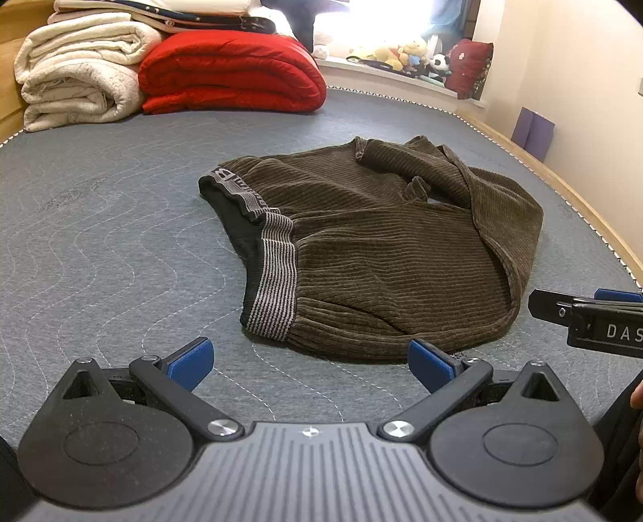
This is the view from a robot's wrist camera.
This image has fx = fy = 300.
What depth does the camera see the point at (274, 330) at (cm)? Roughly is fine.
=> ~24 centimeters
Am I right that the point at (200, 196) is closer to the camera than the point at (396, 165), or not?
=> yes
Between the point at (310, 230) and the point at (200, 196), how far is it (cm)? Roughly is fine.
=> ~18 centimeters
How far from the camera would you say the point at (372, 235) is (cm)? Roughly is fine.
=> ~37 centimeters
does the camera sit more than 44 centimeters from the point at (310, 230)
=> no
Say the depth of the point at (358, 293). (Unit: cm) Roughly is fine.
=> ~28 centimeters
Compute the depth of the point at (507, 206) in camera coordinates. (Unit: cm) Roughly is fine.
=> ~48 centimeters
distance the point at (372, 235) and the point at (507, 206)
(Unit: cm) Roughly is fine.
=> ~32 centimeters
